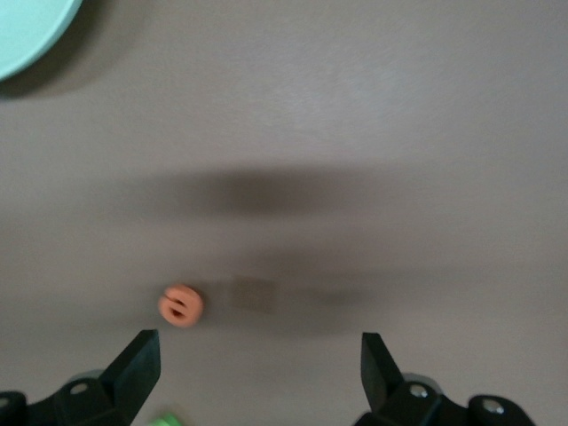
Calculate the tool-frame translation, excluding approach, that aligns the gripper with the blue plate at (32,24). Measure in centimetres.
Answer:
Getting the TCP in line with the blue plate takes 13.0 centimeters left and 16.2 centimeters up.
In the direction the gripper is pointing, how far off is the blue plate? Measure in centimetres.
Answer:
The axial distance from the jaws to the blue plate is 4.7 centimeters.
